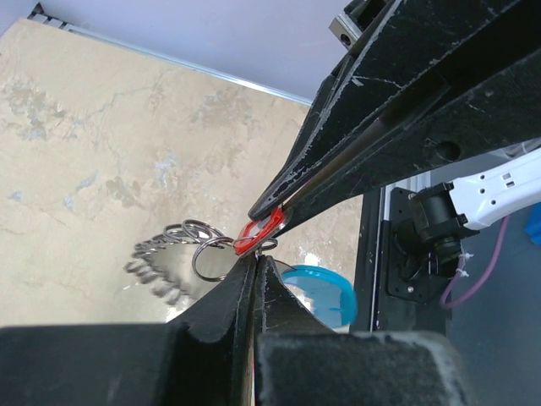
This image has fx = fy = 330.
how far away is the spot at pixel [295, 99] from the camera in this shot
Give it in mm.
=> 668 mm
Please give distance of the spot at pixel [68, 96] from the spot at pixel [190, 200]. Give it in mm.
=> 289 mm
How far does the camera sit from the spot at pixel [25, 218]? Give it in mm.
=> 463 mm
Estimate the true distance between the spot at pixel [25, 218] and the spot at pixel [357, 69]. Give it in mm.
=> 531 mm
Tell me the distance between the camera and the spot at pixel [352, 266]. Give it in mm.
=> 532 mm
Based on this photo, what's the distance between the spot at pixel [352, 266] and the spot at pixel [295, 99]? Give it in mm.
=> 353 mm
Estimate how far from the lens the spot at pixel [357, 69] is. Give it in mm.
=> 97 mm
For this image, determine the depth of the spot at pixel [468, 81]. Give it in mm.
=> 88 mm
